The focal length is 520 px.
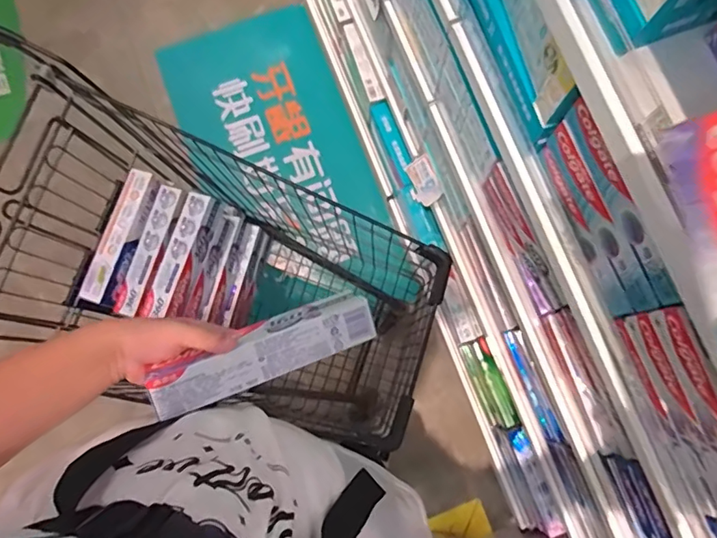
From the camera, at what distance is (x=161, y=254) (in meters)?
0.860

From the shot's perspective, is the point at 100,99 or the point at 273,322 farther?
the point at 100,99

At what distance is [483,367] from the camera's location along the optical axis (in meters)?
1.231

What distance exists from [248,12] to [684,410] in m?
1.691

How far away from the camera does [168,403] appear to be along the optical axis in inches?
18.77

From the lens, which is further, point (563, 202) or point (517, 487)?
point (517, 487)

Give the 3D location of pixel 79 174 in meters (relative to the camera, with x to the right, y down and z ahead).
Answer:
(-0.419, -0.142, 0.777)

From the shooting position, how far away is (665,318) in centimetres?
52.1

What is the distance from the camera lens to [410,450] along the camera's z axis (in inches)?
61.67

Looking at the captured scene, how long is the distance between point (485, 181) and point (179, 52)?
3.854ft

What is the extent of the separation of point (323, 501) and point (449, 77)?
69.6cm

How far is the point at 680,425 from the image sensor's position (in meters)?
0.563

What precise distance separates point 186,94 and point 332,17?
51.7 centimetres

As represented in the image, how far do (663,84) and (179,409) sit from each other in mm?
519

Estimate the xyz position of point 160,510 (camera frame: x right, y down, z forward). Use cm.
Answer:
(-12.6, 15.4, 33.0)

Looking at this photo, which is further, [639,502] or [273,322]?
[639,502]

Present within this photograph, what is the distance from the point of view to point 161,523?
32.3 cm

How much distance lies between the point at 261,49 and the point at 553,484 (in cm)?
145.0

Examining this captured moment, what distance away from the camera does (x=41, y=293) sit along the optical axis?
0.781 m

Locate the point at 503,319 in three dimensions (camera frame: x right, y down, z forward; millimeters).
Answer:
(291, 101, 1037)

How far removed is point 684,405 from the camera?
1.784ft

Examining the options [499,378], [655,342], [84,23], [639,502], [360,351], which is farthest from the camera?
[84,23]

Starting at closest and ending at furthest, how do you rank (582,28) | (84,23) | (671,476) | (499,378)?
(582,28), (671,476), (499,378), (84,23)
